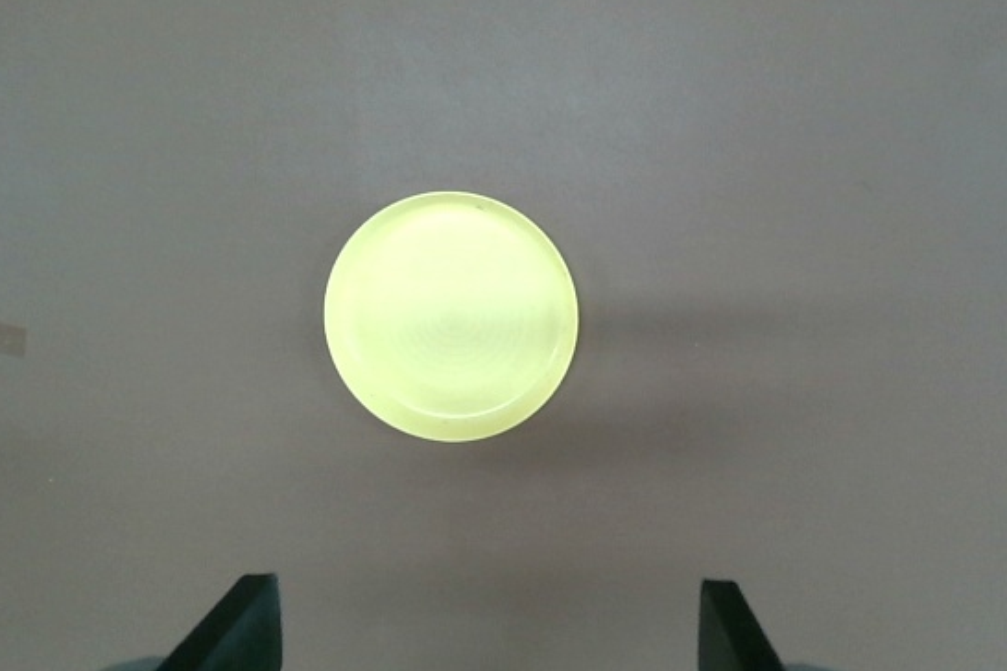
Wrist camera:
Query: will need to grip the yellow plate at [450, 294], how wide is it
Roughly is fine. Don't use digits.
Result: Nineteen centimetres.
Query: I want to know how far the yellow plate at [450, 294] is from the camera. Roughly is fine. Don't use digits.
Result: Fifty-four centimetres.
